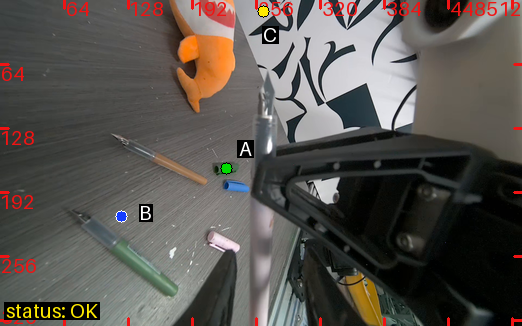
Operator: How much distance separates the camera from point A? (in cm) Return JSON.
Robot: {"estimate_cm": 31.6}
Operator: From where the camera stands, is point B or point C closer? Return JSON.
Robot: {"estimate": "point B"}
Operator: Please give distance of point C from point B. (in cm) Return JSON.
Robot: {"estimate_cm": 70.6}
